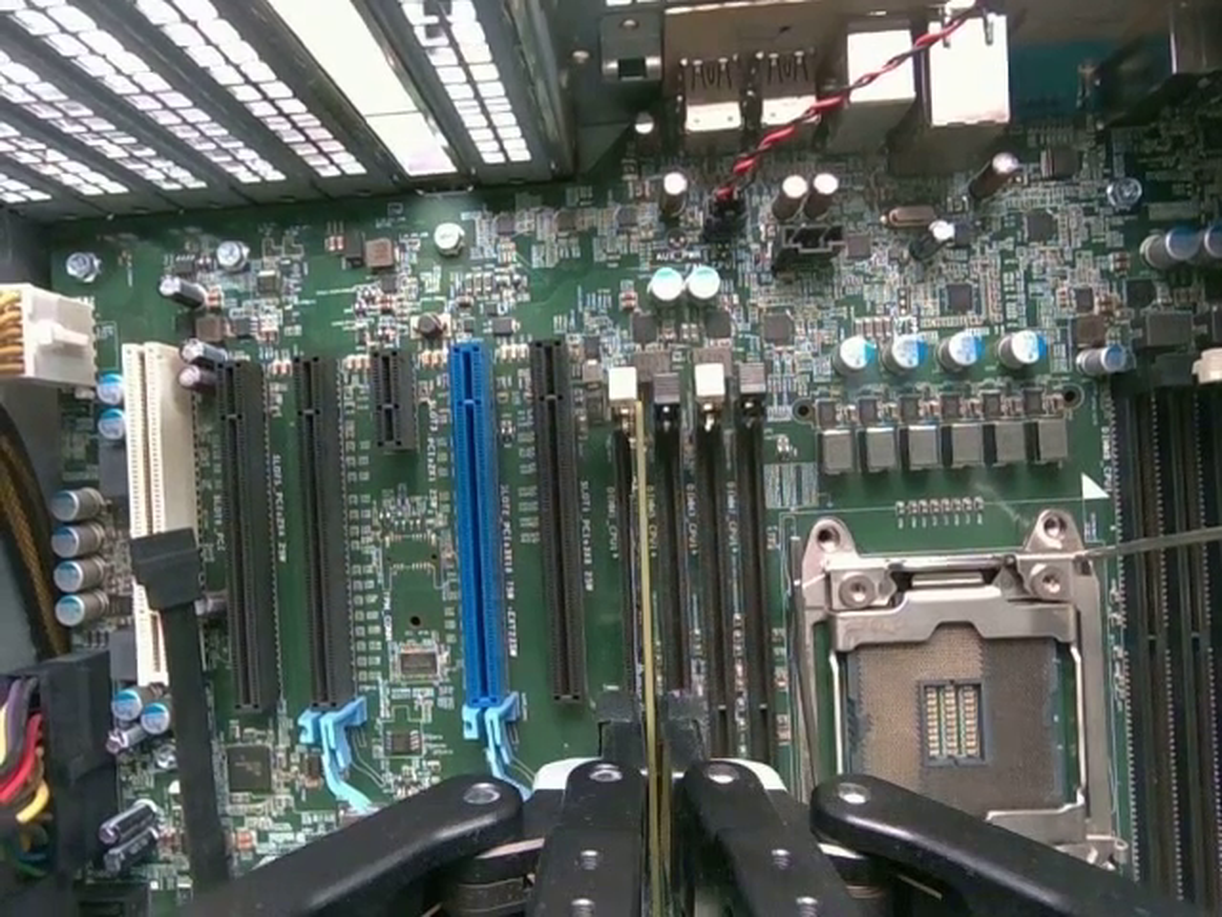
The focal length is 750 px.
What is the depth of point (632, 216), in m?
0.192
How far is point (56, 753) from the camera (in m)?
0.179
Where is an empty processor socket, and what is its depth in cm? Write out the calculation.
Pixel: (955, 707)
Endpoints: (850, 721), (1056, 721)
Size in the image = 1056 - 850 = 206 px
Physical size: about 5.1 cm
Depth = focal length * physical size / size in the image = 750 * 5.1 / 206 = 18.6 cm
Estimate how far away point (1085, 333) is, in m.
0.185
